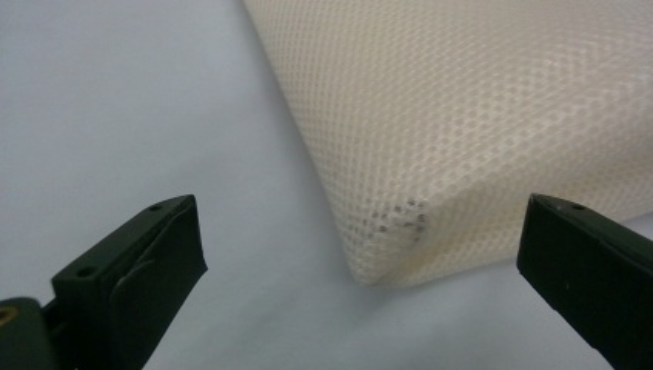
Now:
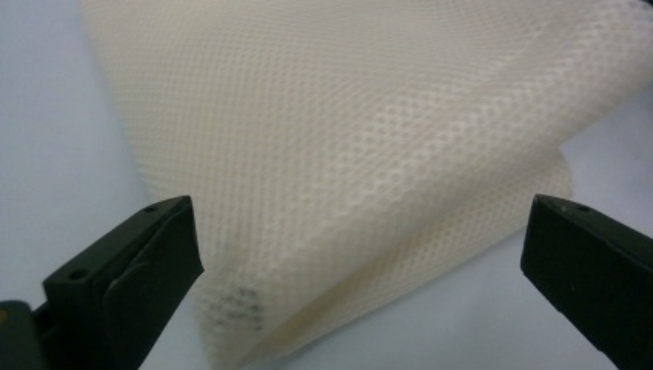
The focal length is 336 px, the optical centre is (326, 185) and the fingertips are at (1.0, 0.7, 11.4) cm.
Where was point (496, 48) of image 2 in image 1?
out of view
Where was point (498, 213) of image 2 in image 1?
[634, 188]
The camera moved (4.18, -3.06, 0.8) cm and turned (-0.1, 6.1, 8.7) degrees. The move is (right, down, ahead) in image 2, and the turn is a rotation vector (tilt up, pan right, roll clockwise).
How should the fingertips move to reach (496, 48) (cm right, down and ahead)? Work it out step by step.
Match in image 1: out of view, so can't triangulate
Depth by eye: about 13.2 cm
Right of the camera = (x - centre x) * depth / focal length = (496 - 326) * 13.2 / 336 = 6.7 cm
Down from the camera = (y - centre y) * depth / focal length = (48 - 185) * 13.2 / 336 = -5.4 cm
Offset = (right, down, depth) - fingertips = (6.7, -5.4, 13.2) - (1.0, 0.7, 11.4) = (5.7, -6.1, 1.8) cm
Is that point where the fingertips would close? no
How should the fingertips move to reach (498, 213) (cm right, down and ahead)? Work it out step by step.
Match in image 1: (634, 188)
Lens distortion: small
Corrected for the turn = (634, 188) rotated by (0.1, -6.1, -8.7) degrees = (571, 147)
Disparity in x = 571 - 498 = 73 px
Pixels from centre = 571 - 326 = 245 px
Depth = (focal length * move right - pixels from centre * move ahead) / disparity = (336 * 4.18 - 245 * 0.8) / 73 = (1404.48 - 196) / 73 = 1208.48 / 73 = 16.6 cm
Right of the camera = (x - centre x) * depth / focal length = (498 - 326) * 16.6 / 336 = 8.5 cm
Down from the camera = (y - centre y) * depth / focal length = (213 - 185) * 16.6 / 336 = 1.4 cm
Offset = (right, down, depth) - fingertips = (8.5, 1.4, 16.6) - (1.0, 0.7, 11.4) = (7.5, 0.7, 5.2) cm
Is that point where the fingertips would close? no
